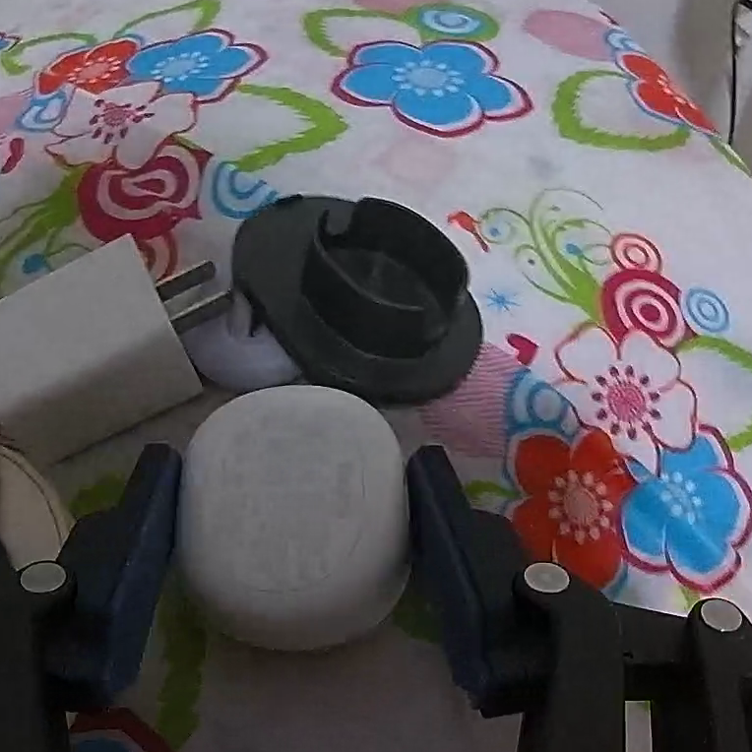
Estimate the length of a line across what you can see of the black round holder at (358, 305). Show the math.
Real size ≈ 6.7 cm
Edge pixels: (231, 251), (483, 337)
Size in pixels = √((483 − 231)² + (337 − 251)²) = 266 px
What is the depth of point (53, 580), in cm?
7.5
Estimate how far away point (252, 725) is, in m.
0.096
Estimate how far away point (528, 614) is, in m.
0.071
